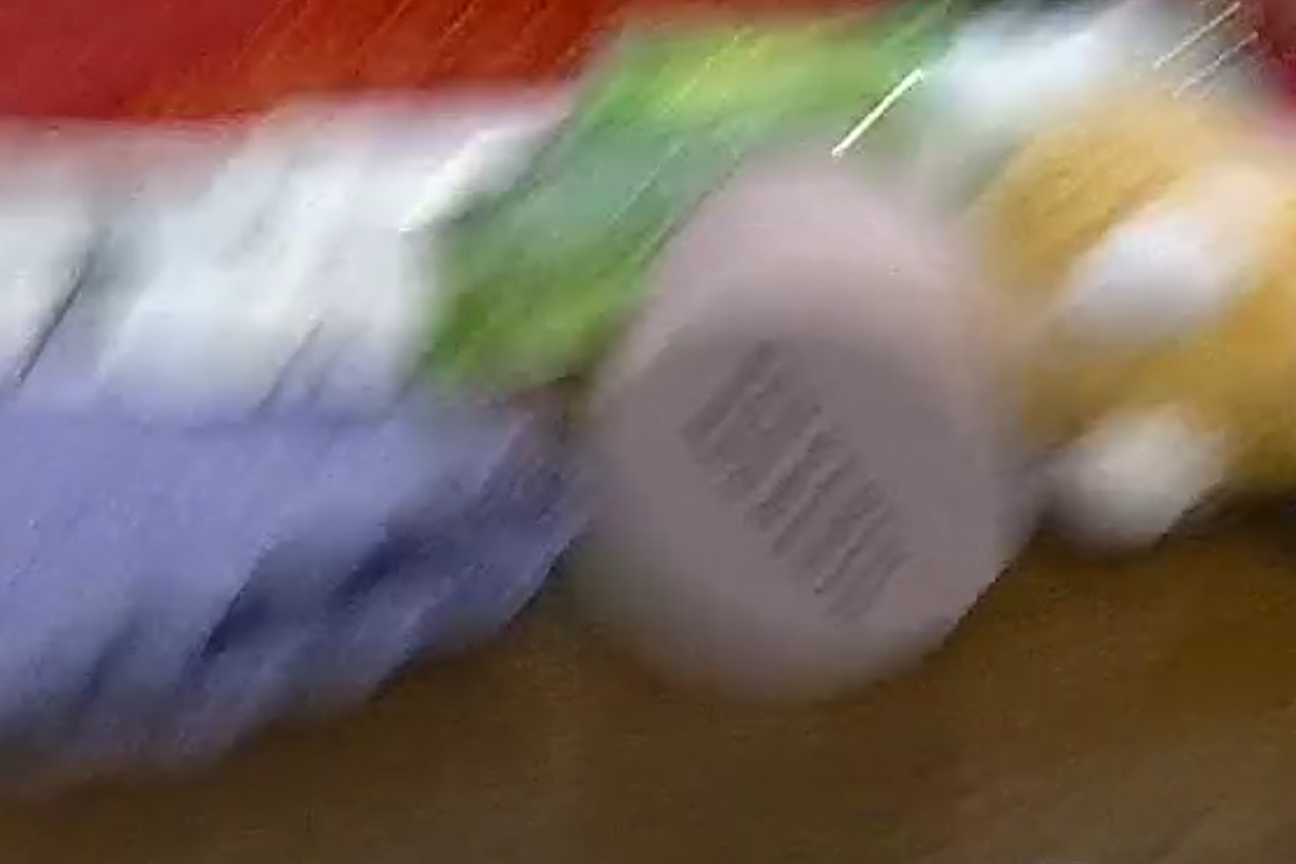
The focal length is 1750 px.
Q1. If the image is turned a quarter turn counterclockwise, does the green bottle at x=593, y=217 end up lower or higher than the purple cloth pouch? Return JSON.
A1. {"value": "higher"}

Q2. A hand reaching in from which edge of the photo is more likely to knock the purple cloth pouch, left or right? Return JSON.
A2. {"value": "left"}

Q3. In a top-to-bottom list of what's in the photo, would the purple cloth pouch be placed after the green bottle at x=593, y=217? Return JSON.
A3. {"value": "yes"}

